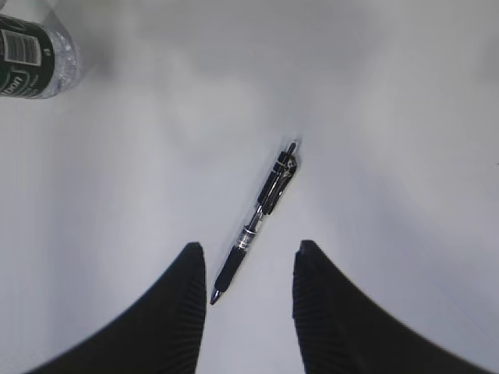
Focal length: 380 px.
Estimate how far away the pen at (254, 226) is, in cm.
31.4
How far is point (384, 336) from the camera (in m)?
0.07
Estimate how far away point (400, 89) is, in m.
0.26
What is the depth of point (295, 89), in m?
0.28
